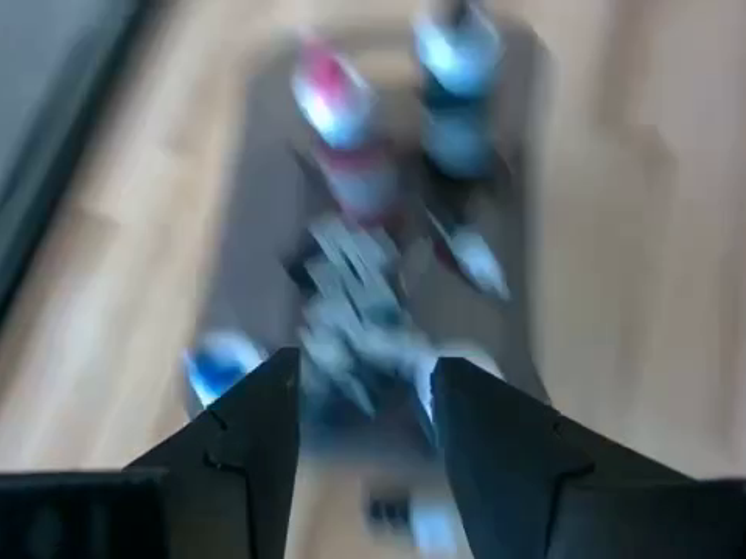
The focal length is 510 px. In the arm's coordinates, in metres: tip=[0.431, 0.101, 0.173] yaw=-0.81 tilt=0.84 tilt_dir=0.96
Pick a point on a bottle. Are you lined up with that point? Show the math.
Bottle: at (460, 45)
Spot straight below the gripper: (412, 463)
Error right in the image ≈ 0.039 m
Error up in the image ≈ 0.151 m
Image right, in the arm's axes = (cos(yaw), sin(yaw)) = (cos(-0.81), sin(-0.81)) = (0.689, -0.724)
Image up, in the arm's axes = (-sin(yaw), cos(yaw)) = (0.724, 0.689)
Move = error right × image right + error up × image up = 0.039 × (0.689, -0.724) + 0.151 × (0.724, 0.689) = (0.136, 0.076) m
Goal = tip + move = (0.431, 0.101) + (0.136, 0.076) = (0.567, 0.177) m
Length of the move = √(0.136² + 0.076²) = 0.156 m
Lined up (within 0.02 m)? 0.156 ≥ 0.02, so no
